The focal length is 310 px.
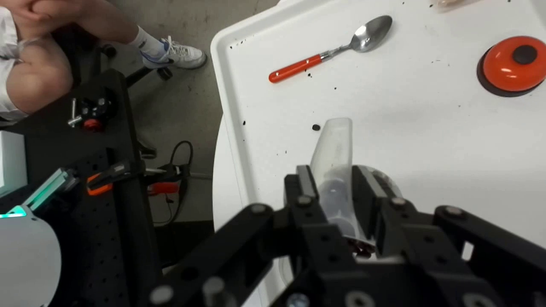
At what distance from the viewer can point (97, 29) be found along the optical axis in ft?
3.454

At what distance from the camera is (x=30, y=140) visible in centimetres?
53.8

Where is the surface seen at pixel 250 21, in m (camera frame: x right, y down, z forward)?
(-0.036, -0.214, 0.507)

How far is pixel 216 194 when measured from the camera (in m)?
0.508

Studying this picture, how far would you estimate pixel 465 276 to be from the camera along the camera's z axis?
0.267 feet

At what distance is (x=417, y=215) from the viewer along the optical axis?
0.121 metres

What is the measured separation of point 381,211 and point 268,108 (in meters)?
0.387

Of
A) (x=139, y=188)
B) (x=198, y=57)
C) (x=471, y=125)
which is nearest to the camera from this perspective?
(x=471, y=125)

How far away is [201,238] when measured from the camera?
0.667m

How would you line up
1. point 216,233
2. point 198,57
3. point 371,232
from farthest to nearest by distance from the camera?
point 198,57
point 371,232
point 216,233

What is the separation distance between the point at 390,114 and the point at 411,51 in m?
0.094

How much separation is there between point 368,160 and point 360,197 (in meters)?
0.297

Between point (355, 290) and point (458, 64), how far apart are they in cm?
43.6

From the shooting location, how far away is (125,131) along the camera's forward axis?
479 mm

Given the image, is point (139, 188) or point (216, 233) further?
point (139, 188)

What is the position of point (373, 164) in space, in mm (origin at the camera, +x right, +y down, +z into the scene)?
(138, 15, 429)

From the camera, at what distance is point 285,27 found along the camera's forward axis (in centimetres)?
50.5

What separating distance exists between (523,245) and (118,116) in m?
0.511

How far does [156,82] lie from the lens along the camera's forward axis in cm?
148.9

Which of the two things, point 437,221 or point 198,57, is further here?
point 198,57

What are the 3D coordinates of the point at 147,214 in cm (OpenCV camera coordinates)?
(-18.8, 9.1, 47.0)

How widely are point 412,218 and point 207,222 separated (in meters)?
0.665

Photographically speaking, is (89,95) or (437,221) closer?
(437,221)
